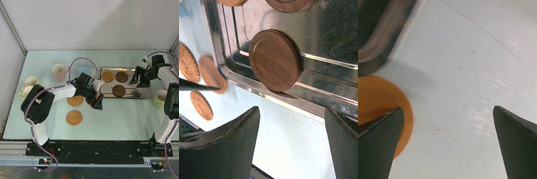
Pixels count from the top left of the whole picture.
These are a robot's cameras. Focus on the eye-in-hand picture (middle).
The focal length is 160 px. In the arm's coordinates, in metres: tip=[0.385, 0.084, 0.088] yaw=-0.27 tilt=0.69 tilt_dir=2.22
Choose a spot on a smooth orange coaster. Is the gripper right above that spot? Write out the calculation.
Smooth orange coaster: at (209, 70)
Going straight down, the gripper lands at: (324, 80)
Offset right in the image: about -0.261 m
Offset up in the image: about -0.041 m (as if seen from straight overhead; perspective puts the point's pixel above the landing spot)
Image right, in the arm's axes = (cos(yaw), sin(yaw)) = (cos(-0.27), sin(-0.27)) = (0.964, -0.267)
Image up, in the arm's axes = (-sin(yaw), cos(yaw)) = (0.267, 0.964)
Move = offset right * image right + offset up * image up = -0.261 * (0.964, -0.267) + (-0.041) * (0.267, 0.964) = (-0.263, 0.030) m
Target = tip + move = (0.385, 0.084) + (-0.263, 0.030) = (0.122, 0.114) m
Distance to move = sqrt((-0.263)^2 + 0.030^2) = 0.265 m
Lined up (within 0.02 m)? 0.265 >= 0.02, so no
